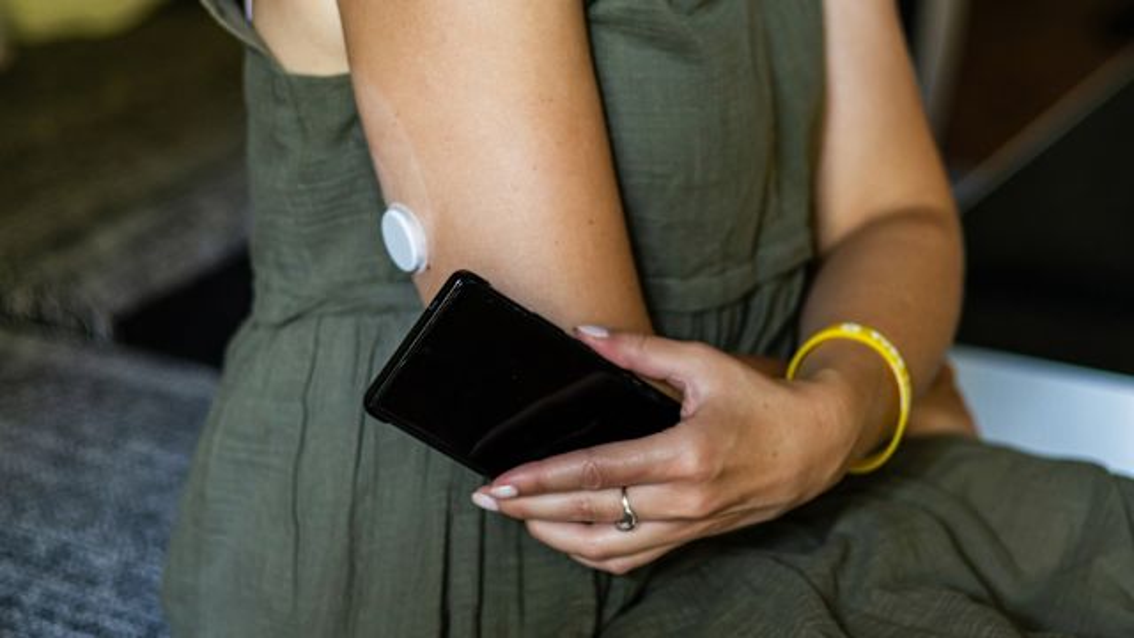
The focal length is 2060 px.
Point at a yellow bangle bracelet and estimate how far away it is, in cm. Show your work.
Position in the image: (893, 367)
Endpoints: (838, 325), (897, 447)
Apparent size = sqrt((897 - 838)^2 + (447 - 325)^2) = 136 px
Physical size ≈ 6.7 cm
Distance from the camera = focal length * physical size / apparent size = 2060 * 6.7 / 136 = 101.5 cm
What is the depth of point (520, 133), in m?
0.875
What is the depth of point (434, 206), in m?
0.890
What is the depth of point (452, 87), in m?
0.865
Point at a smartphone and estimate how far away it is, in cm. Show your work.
Position in the image: (507, 385)
Endpoints: (387, 364), (677, 417)
Apparent size = sqrt((677 - 387)^2 + (417 - 364)^2) = 295 px
Physical size ≈ 12.8 cm
Distance from the camera = focal length * physical size / apparent size = 2060 * 12.8 / 295 = 89.4 cm
